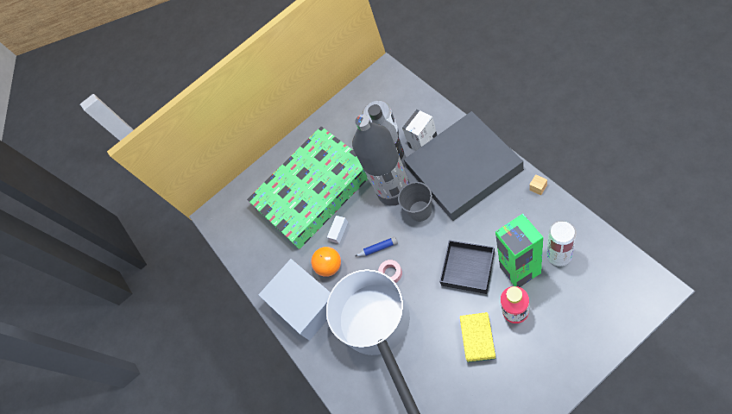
between the box near (298, 299) and the spot at (597, 59) which is further from camera
spot at (597, 59)
Depth to the tray near (467, 266), please. In meters, please.
1.27
What's the distance from my viewpoint to the can near (561, 242), in meters?
1.10
Which one is closer to the lens, the spot at (523, 398) or the spot at (495, 166), in this image?
spot at (523, 398)
Camera distance of the spot at (488, 70), in meters?
2.64
